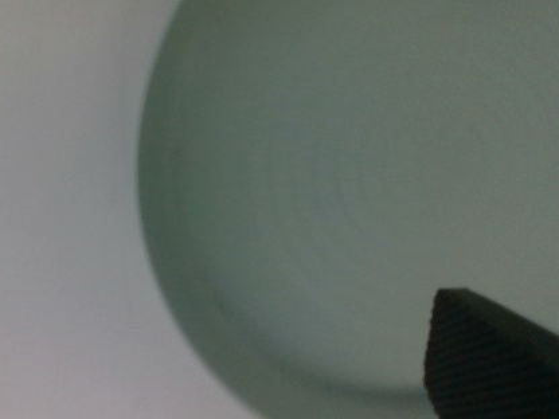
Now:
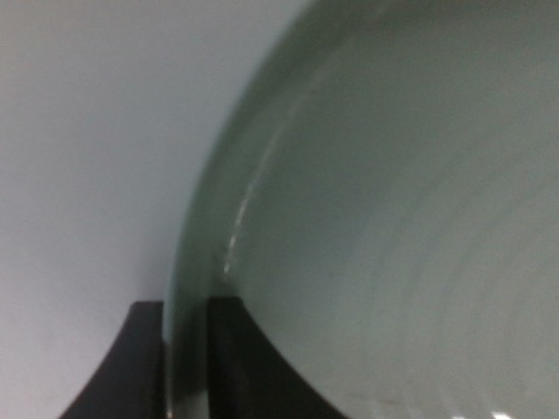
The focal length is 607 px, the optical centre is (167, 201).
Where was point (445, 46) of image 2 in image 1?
[368, 63]
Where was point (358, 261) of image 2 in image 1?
[313, 194]
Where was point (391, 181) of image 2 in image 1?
[335, 143]
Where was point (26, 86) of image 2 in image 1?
[120, 67]
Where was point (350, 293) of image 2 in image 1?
[308, 215]
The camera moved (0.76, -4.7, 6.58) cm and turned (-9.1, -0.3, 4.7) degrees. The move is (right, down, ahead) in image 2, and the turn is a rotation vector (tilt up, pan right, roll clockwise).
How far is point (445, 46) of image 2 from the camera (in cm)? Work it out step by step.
Same point in image 1: (368, 63)
Lens distortion: small
Without the rotation = (368, 63) rotated by (9.1, 0.3, -4.7) degrees = (366, -61)
Disparity in y = -61 - 46 = -107 px
Pixels from centre = -61 - 201 = -262 px
Depth = (focal length * move down - pixels from centre * move ahead) / disparity = (607 * (-4.7) - (-262) * 6.58) / (-107) = (-2852.9 - (-1723.96)) / (-107) = -1128.94 / (-107) = 10.6 cm
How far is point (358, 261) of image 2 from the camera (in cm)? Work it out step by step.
Same point in image 1: (313, 194)
Lens distortion: small
Without the rotation = (313, 194) rotated by (9.1, 0.3, -4.7) degrees = (314, 84)
Disparity in y = 84 - 261 = -177 px
Pixels from centre = 84 - 201 = -117 px
Depth = (focal length * move down - pixels from centre * move ahead) / disparity = (607 * (-4.7) - (-117) * 6.58) / (-177) = (-2852.9 - (-769.86)) / (-177) = -2083.04 / (-177) = 11.8 cm
